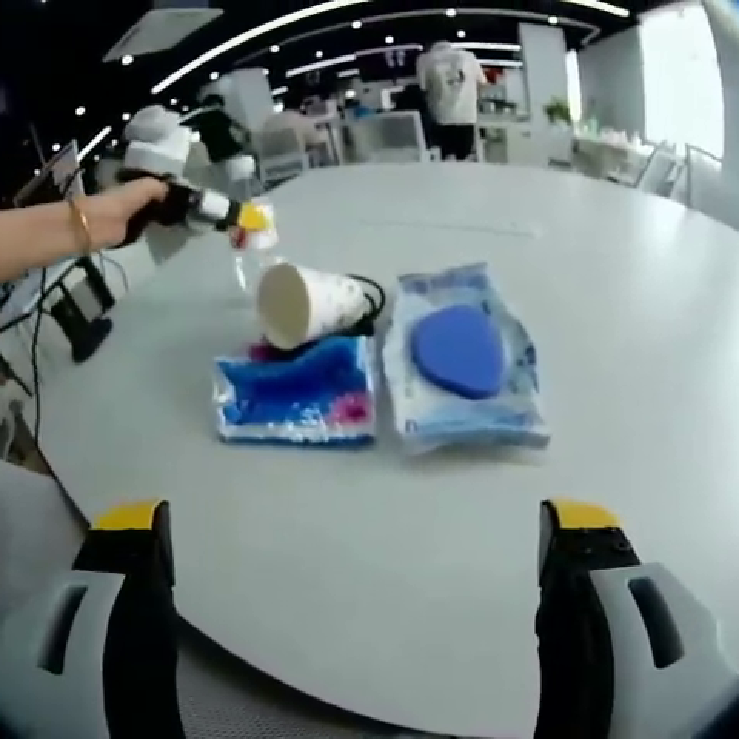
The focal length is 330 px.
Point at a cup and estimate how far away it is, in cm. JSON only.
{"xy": [307, 304], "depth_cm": 24.4}
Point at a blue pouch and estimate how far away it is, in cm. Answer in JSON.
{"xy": [310, 399], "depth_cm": 25.2}
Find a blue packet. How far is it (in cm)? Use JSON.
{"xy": [433, 416], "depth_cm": 21.6}
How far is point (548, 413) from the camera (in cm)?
21.2
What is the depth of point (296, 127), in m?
2.309
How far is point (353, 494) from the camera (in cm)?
20.0
